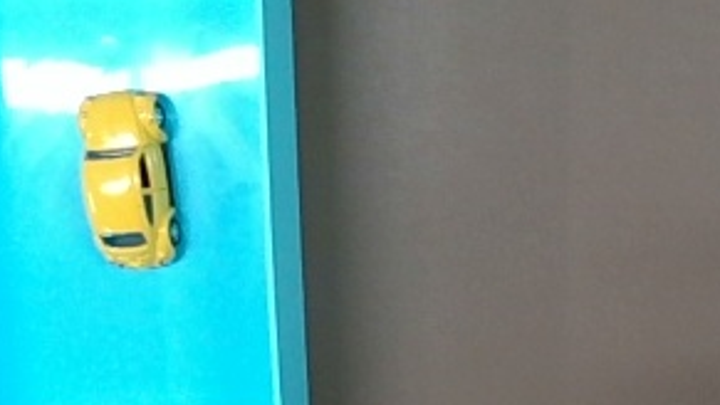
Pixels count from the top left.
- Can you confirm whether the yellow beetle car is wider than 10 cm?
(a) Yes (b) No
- (b) No
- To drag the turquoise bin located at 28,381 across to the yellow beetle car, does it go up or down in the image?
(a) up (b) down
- (a) up
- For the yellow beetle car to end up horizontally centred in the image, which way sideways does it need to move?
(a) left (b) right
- (b) right
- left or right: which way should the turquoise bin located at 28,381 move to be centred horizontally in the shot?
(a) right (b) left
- (a) right
